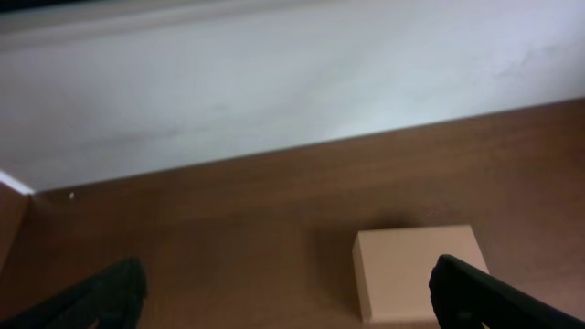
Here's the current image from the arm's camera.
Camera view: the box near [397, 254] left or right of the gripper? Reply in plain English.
Right, judging by the image.
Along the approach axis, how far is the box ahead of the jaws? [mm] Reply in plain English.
Around 308 millimeters forward.
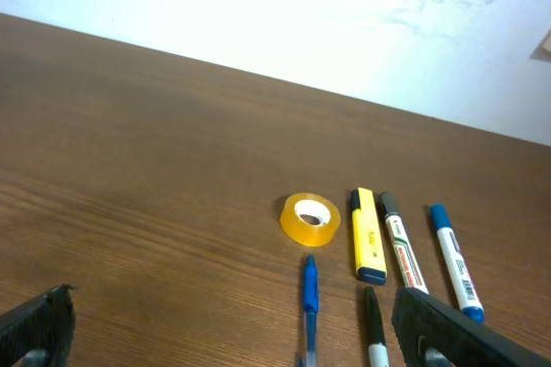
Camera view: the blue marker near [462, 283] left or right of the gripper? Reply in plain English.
Right, judging by the image.
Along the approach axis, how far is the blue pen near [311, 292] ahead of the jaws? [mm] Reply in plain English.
Around 132 millimeters forward.
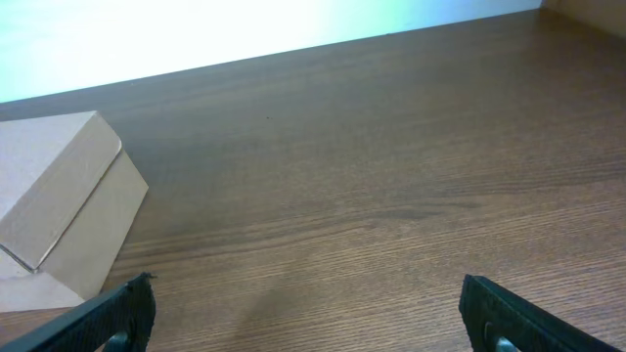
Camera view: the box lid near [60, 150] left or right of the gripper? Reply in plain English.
Left, judging by the image.
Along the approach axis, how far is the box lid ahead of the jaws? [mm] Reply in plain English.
Around 150 millimeters forward.
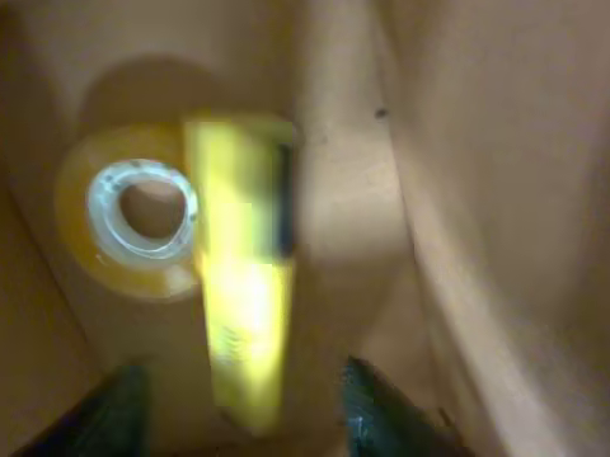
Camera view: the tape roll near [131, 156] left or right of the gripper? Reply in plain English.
Left, judging by the image.
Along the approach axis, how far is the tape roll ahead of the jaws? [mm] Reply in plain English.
Around 53 millimeters forward.
